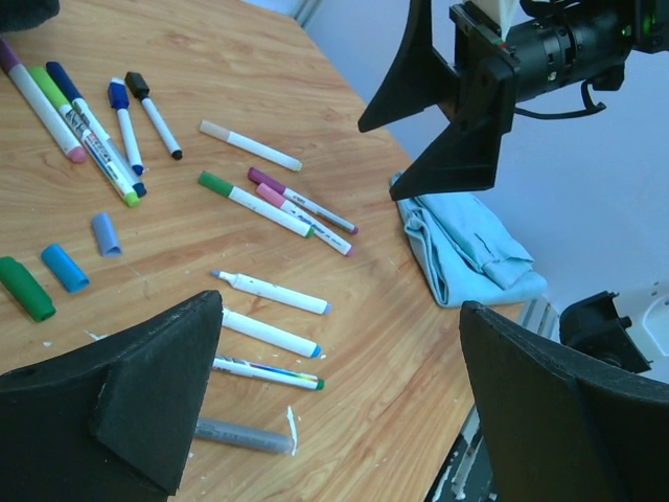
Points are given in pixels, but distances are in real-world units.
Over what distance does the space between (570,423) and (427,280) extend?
17.98 inches

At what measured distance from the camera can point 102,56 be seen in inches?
15.61

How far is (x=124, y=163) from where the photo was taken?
1.055 ft

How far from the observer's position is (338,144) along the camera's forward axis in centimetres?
60.5

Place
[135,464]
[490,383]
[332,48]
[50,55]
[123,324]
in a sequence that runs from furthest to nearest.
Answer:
[332,48], [50,55], [123,324], [490,383], [135,464]

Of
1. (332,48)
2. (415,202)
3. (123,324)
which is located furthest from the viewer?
(332,48)

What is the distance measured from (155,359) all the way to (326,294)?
0.298 meters

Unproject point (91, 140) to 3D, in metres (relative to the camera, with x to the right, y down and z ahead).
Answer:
(-0.195, -0.089, 0.315)

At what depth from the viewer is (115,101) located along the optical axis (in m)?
0.359

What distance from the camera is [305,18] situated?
33.78 inches

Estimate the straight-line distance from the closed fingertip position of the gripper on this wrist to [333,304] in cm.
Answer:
24.5

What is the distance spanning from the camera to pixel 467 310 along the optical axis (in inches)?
5.52

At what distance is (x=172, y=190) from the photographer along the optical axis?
1.153 ft

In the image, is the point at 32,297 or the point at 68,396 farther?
the point at 32,297

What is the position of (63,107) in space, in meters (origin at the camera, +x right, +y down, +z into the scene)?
(-0.219, -0.117, 0.319)

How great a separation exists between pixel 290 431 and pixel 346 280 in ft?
0.573

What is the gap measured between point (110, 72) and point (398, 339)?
0.387 m

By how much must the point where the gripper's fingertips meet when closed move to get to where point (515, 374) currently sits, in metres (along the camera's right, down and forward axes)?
(0.044, 0.011, -0.050)

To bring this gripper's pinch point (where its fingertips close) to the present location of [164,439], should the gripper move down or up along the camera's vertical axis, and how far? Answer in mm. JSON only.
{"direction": "down", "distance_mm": 29}

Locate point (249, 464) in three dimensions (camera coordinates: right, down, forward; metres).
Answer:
(-0.058, 0.132, 0.255)

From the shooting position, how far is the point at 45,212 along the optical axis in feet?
0.884

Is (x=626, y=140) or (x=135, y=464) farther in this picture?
(x=626, y=140)

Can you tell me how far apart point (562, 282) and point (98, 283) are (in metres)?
0.741

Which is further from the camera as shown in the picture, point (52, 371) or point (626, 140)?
point (626, 140)

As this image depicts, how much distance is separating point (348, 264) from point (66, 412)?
1.256 feet

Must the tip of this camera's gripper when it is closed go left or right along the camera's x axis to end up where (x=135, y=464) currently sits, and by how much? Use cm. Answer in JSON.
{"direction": "left", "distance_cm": 4.5}

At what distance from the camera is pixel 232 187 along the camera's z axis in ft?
1.258
